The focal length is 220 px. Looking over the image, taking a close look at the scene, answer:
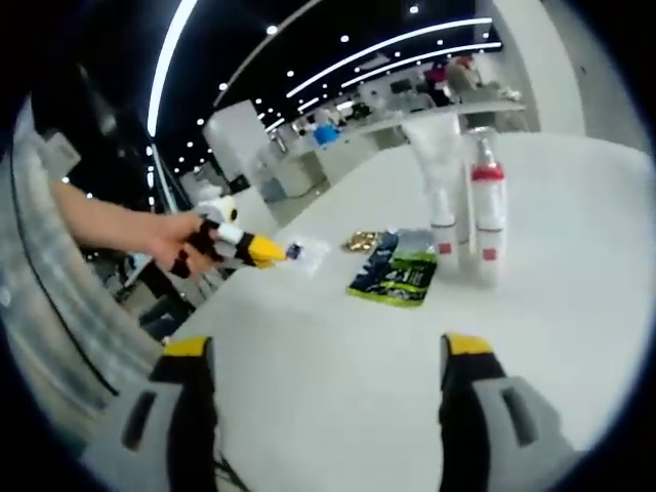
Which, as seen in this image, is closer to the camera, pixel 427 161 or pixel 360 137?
pixel 427 161

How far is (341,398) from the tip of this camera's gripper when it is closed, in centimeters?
10.6

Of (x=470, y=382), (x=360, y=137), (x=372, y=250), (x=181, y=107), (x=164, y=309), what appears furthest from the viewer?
(x=181, y=107)

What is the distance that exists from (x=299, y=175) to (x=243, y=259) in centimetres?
348.7

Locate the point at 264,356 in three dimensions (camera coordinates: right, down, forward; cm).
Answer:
(-8.5, 15.4, 25.6)

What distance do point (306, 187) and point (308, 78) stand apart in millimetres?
3084

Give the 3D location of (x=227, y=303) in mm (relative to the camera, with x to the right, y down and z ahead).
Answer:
(-216, 129, 412)

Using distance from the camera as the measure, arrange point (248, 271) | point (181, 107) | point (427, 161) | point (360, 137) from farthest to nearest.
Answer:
1. point (181, 107)
2. point (360, 137)
3. point (248, 271)
4. point (427, 161)

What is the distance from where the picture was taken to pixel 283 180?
11.970 ft

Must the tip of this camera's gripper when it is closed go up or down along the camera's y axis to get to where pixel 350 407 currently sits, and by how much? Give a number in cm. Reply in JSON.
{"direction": "down", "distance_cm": 10.0}

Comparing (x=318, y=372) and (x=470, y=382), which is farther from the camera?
(x=318, y=372)

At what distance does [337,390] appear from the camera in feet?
0.591

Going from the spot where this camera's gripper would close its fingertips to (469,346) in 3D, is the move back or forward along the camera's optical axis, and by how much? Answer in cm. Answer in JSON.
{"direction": "back", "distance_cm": 5.3}

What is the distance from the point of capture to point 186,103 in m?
2.623

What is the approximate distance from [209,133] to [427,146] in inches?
201.81

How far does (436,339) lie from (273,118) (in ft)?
18.385

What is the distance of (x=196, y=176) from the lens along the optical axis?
4576mm

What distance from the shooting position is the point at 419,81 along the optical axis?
3667 millimetres

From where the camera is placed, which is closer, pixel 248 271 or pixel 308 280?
pixel 308 280

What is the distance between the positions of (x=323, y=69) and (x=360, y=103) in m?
1.348

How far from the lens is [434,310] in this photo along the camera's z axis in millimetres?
211

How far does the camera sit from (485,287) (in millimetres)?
194

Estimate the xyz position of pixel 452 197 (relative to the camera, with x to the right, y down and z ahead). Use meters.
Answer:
(0.133, -0.049, 0.197)

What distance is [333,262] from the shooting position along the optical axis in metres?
0.374

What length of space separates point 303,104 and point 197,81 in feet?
9.962

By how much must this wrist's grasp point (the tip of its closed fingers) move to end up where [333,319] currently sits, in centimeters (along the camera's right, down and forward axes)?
(-0.3, 4.3, 13.9)

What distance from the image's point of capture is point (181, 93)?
2280 mm
